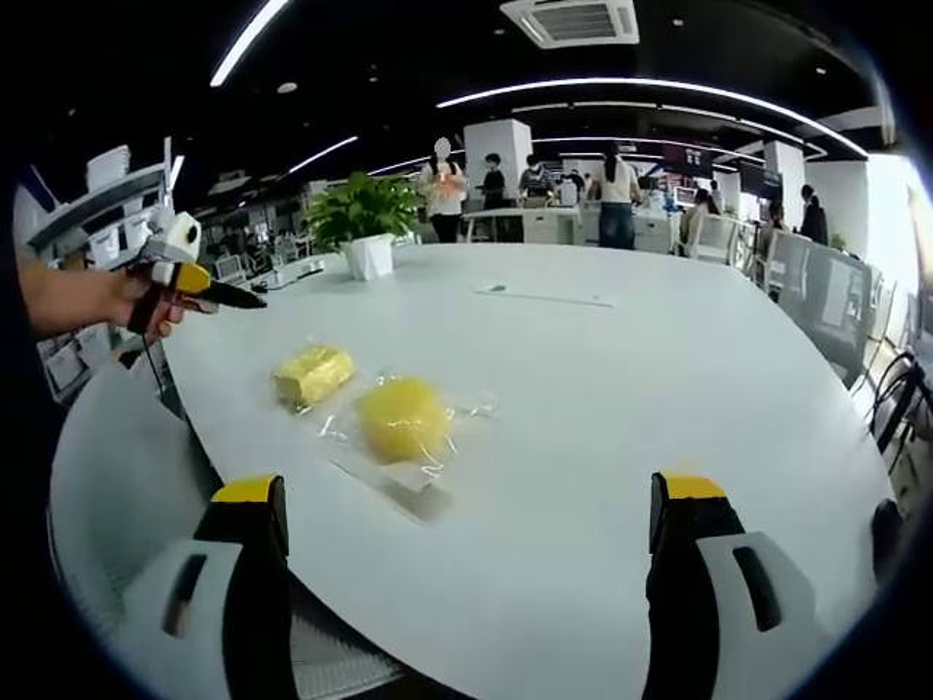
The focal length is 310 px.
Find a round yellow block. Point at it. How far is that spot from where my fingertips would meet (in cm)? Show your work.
Where the fingertips would meet: pixel (494, 470), depth ≈ 12.8 cm
Round yellow block: pixel (403, 414), depth ≈ 25.2 cm
Forward = object depth − fingertip depth = 25.2 − 12.8 = 12.4 cm
Right of the fingertips ≈ -6.7 cm
Down from the fingertips ≈ 0.4 cm
Straight-line distance = √(forward² + right² + down²) = √(12.4² + (-6.7)² + 0.4²) = 14.1 cm
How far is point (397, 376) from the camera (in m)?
0.376
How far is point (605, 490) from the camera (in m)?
0.196
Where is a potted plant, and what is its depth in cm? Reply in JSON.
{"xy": [357, 218], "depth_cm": 76.4}
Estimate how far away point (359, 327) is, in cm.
54.7
